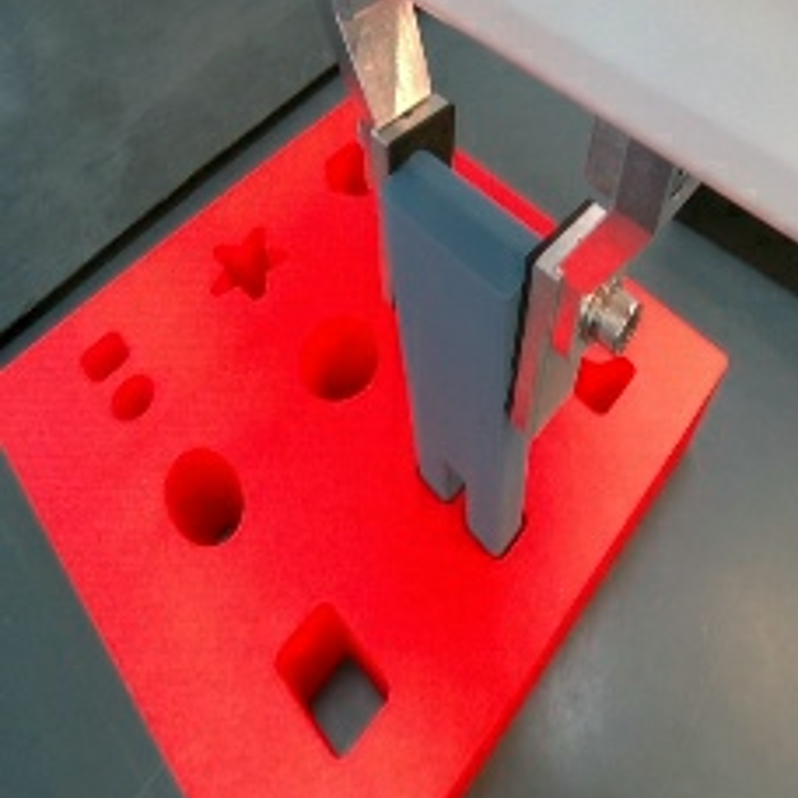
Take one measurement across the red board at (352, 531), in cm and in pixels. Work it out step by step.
Real size: about 23.6 cm
Edges: (49, 335), (546, 656)
Size in the image = sqrt((546 - 49)^2 + (656 - 335)^2) = 592 px
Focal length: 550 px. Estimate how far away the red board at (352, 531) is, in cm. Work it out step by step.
Distance from the camera = focal length * real size / size in the image = 550 * 23.6 / 592 = 21.9 cm
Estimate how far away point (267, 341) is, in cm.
23.9
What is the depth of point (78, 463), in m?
0.216
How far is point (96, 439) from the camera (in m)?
0.220
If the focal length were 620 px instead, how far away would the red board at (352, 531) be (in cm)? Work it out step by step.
Distance from the camera = focal length * real size / size in the image = 620 * 23.6 / 592 = 24.7 cm
